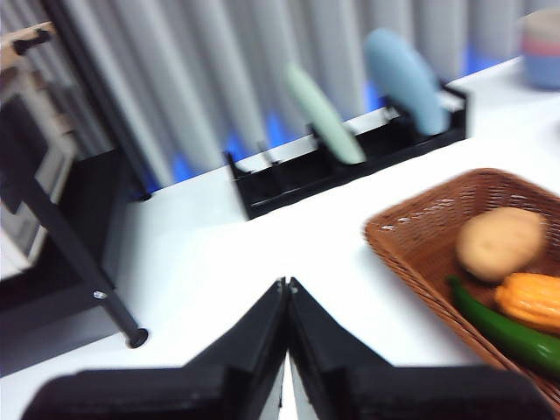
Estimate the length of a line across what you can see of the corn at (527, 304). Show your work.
Physical size ≈ 4.6 cm
Opposite edges: (527, 273), (527, 324)
Size in pixels = 324 − 273 = 51 px
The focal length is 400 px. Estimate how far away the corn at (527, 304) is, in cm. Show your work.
Distance = focal length × physical size ÷ size in pixels = 400 × 4.6 ÷ 51 = 36.1 cm
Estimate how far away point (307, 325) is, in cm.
9.4
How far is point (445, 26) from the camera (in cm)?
84.6
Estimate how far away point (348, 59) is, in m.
0.809
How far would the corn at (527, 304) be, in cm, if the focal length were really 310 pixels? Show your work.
Distance = focal length × physical size ÷ size in pixels = 310 × 4.6 ÷ 51 = 28.0 cm
